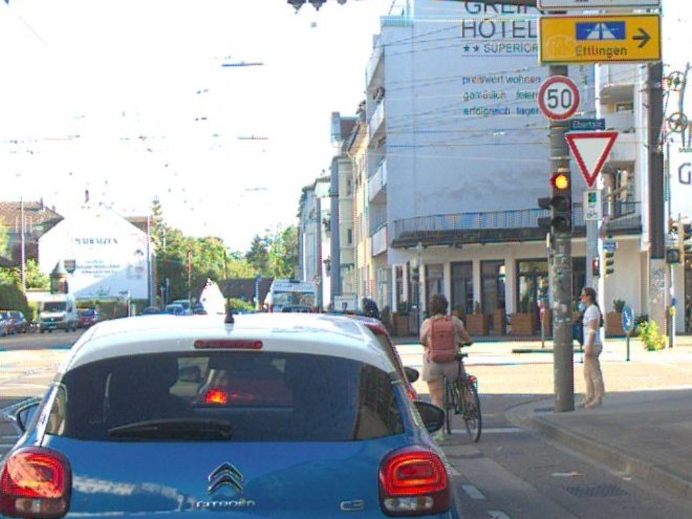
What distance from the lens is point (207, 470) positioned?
5574 millimetres

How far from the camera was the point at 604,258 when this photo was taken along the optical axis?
191 ft

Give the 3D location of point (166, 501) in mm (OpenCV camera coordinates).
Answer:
(-590, 762, 5585)

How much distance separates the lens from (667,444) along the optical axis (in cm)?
1678

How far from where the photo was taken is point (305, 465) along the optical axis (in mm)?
5628

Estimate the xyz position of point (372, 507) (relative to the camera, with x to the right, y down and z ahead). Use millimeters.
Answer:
(88, 786, 5595)

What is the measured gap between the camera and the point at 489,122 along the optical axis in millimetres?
74300

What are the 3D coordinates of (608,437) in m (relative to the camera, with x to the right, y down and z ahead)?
(2.80, 1.81, 17.87)

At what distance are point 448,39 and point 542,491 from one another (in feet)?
199

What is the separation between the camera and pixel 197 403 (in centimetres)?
611

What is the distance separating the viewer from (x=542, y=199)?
244 feet

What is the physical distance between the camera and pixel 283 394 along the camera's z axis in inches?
225

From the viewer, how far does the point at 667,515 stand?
40.2ft
